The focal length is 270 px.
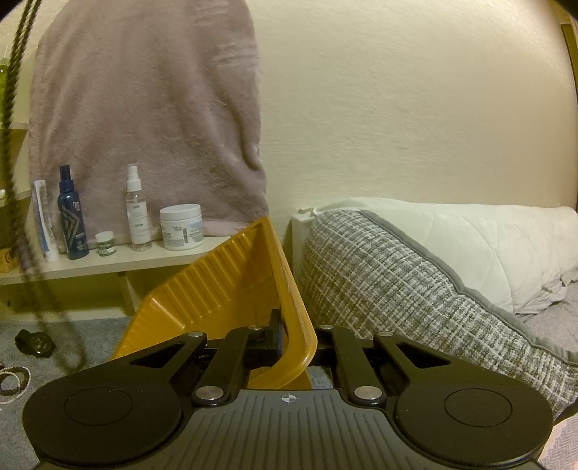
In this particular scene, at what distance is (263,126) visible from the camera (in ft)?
1.444

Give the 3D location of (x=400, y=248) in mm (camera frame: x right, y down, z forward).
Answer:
(116, -3, 268)

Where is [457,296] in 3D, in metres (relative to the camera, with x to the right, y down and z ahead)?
(0.150, 0.041, 0.207)

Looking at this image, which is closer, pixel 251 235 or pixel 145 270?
pixel 251 235

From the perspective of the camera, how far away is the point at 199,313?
31.2 centimetres

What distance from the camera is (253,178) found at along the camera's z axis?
416mm

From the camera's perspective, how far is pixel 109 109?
0.314 m

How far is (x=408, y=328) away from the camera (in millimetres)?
209

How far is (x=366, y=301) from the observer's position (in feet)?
0.820

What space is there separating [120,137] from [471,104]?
2.653ft

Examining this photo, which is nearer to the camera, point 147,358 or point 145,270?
point 147,358

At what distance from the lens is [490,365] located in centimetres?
14.6

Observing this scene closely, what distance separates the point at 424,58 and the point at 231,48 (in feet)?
1.476

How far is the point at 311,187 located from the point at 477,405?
1.585 feet

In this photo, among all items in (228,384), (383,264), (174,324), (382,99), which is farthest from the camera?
(382,99)

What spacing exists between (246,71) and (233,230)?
26.0cm

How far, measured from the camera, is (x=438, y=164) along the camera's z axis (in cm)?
55.7

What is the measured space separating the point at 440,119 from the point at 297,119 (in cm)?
36.4

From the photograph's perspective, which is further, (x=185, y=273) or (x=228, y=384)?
(x=185, y=273)

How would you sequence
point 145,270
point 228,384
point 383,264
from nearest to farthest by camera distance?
point 228,384 → point 383,264 → point 145,270

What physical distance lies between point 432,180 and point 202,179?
0.508m

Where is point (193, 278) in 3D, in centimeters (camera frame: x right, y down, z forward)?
(-11.4, 3.3, 30.7)

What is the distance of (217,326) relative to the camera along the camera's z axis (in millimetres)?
282
